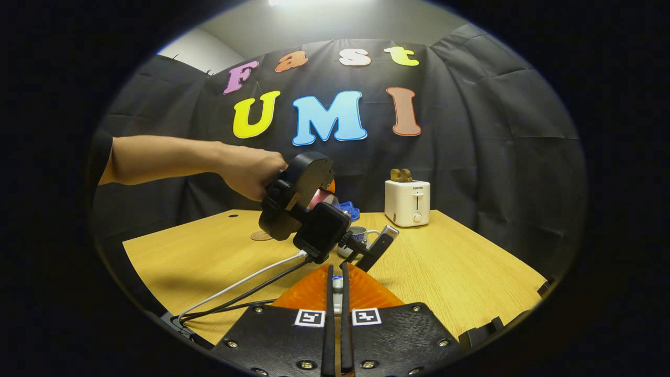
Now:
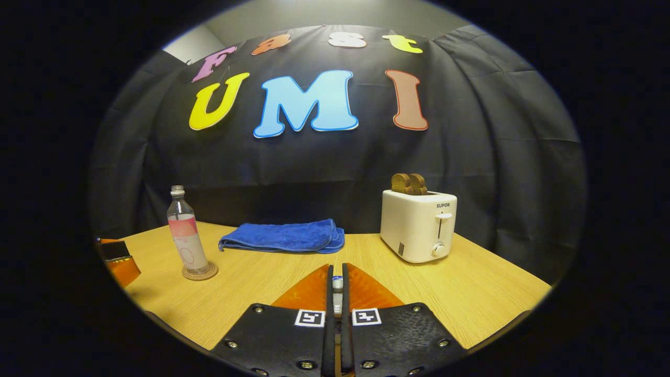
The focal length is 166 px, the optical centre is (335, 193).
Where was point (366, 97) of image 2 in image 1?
[372, 112]
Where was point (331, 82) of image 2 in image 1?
[346, 102]
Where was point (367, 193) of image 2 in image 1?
[375, 184]
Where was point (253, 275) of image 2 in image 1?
hidden
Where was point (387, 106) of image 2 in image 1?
[389, 117]
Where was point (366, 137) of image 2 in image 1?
[373, 142]
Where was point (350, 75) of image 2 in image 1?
[360, 94]
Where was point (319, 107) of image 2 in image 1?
[338, 123]
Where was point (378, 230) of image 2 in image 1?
[383, 210]
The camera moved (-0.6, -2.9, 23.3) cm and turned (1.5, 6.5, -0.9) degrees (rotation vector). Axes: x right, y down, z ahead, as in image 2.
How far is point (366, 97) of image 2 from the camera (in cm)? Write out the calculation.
Match in image 1: (372, 112)
Lens distortion: too large to triangulate
Estimated depth ≈ 49.3 cm
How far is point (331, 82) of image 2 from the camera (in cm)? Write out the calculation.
Match in image 1: (346, 102)
Lens distortion: too large to triangulate
Estimated depth ≈ 48.8 cm
